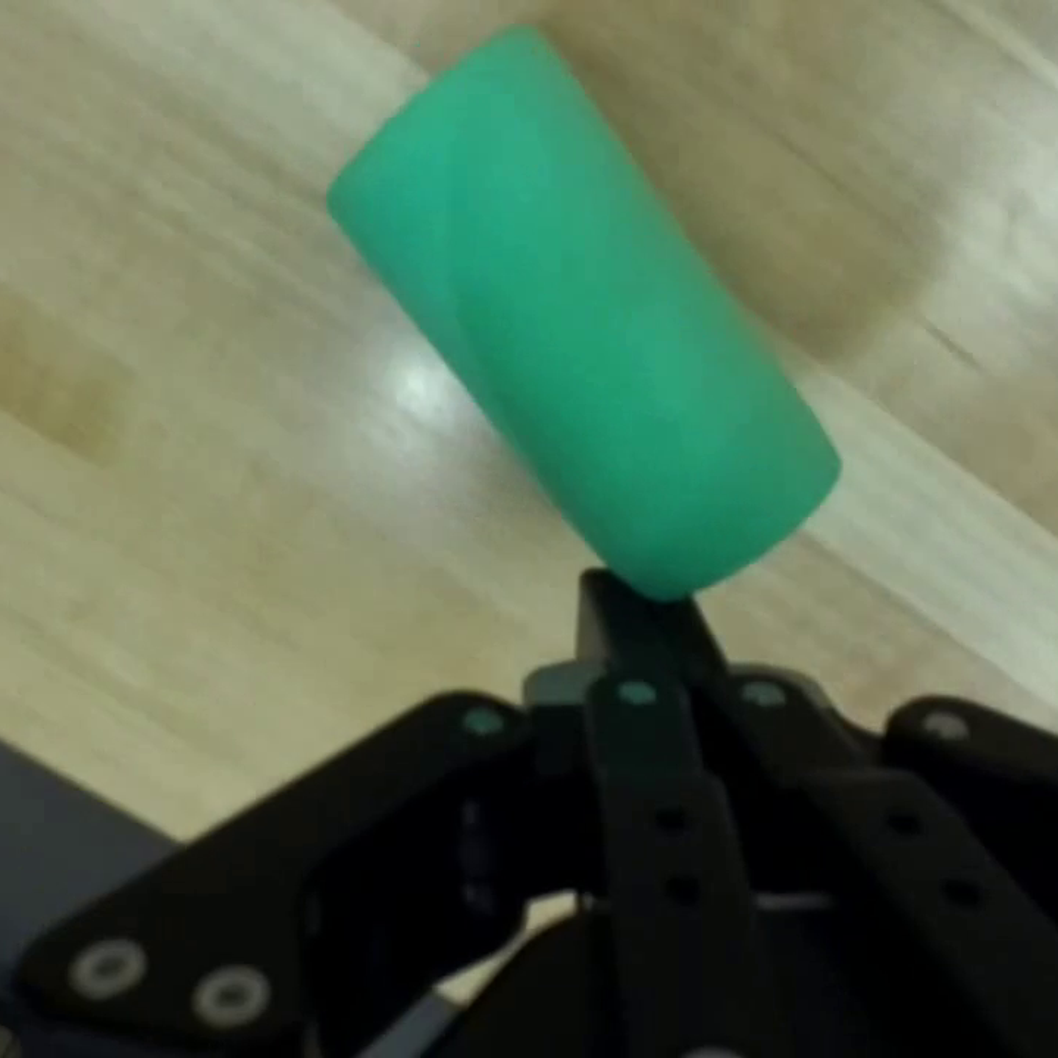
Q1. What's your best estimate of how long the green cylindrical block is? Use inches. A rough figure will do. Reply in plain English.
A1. Probably 3 in.

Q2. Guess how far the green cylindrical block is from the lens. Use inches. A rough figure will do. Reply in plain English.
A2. 5 in from the camera.

